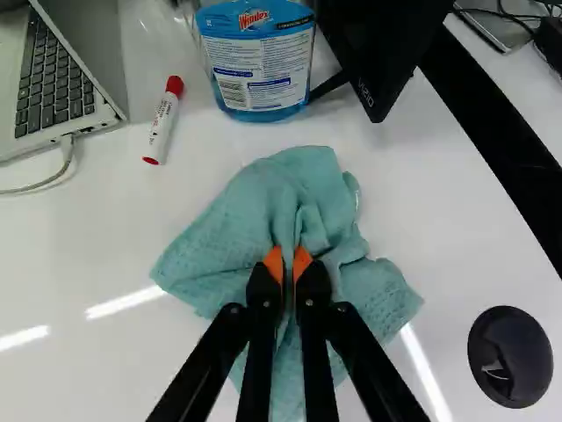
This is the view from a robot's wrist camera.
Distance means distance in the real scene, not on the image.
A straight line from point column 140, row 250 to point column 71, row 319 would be 0.086 m long.
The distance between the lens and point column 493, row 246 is 0.221 m.
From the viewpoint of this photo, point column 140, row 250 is 0.214 m away.
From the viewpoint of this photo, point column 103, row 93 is 0.212 m away.
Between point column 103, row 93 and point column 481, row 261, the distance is 0.431 m.
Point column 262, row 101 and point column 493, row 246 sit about 0.293 m from each other.
